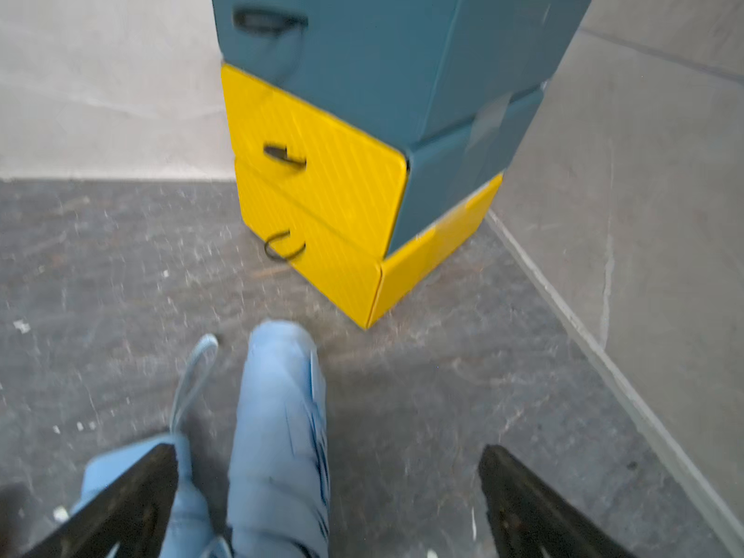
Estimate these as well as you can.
Input: Is the blue umbrella located at (280, 424) positioned to the left or right of the gripper in this frame?
Output: Left
Input: How far is the blue umbrella located at (280, 424) in front of your fingers, counting only the direction they point?
Output: 50 mm
